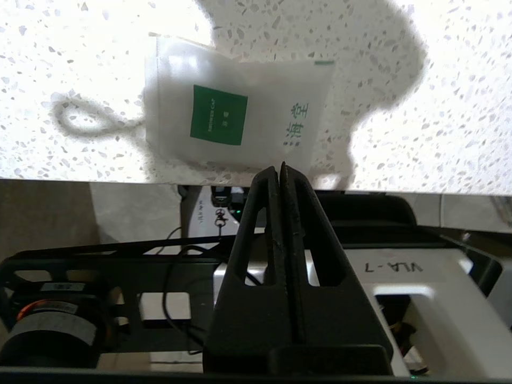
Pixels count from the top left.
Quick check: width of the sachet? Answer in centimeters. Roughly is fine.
6 cm.
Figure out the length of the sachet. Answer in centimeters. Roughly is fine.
10 cm.
